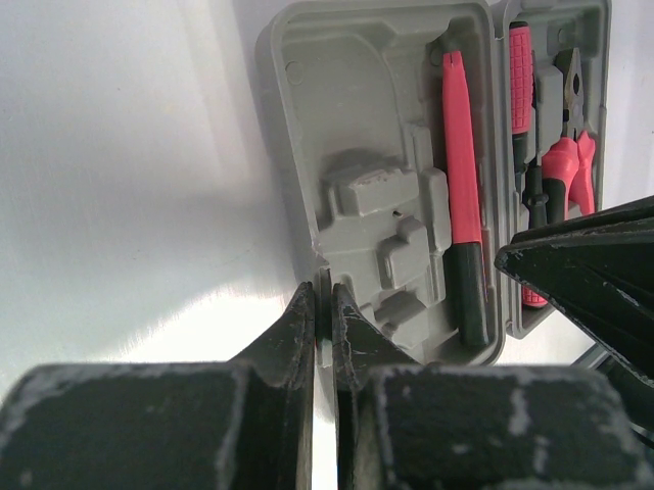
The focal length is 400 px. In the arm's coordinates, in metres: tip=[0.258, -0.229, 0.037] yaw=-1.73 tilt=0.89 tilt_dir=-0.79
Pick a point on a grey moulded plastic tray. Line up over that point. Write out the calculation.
Grey moulded plastic tray: at (351, 70)
Going straight down, the gripper lands at: (284, 277)
Error right in the picture ≈ 0.031 m
Error up in the picture ≈ 0.087 m
Picture right, in the arm's axes = (cos(yaw), sin(yaw)) = (cos(-1.73), sin(-1.73)) = (-0.159, -0.987)
Picture up, in the arm's axes = (-sin(yaw), cos(yaw)) = (0.987, -0.159)
Move = error right × picture right + error up × picture up = 0.031 × (-0.159, -0.987) + 0.087 × (0.987, -0.159) = (0.081, -0.044) m
Goal = tip + move = (0.258, -0.229) + (0.081, -0.044) = (0.339, -0.273) m
Length of the move = √(0.081² + (-0.044)²) = 0.092 m
Lined up before moving (within 0.02 m)? 0.092 ≥ 0.02, so no
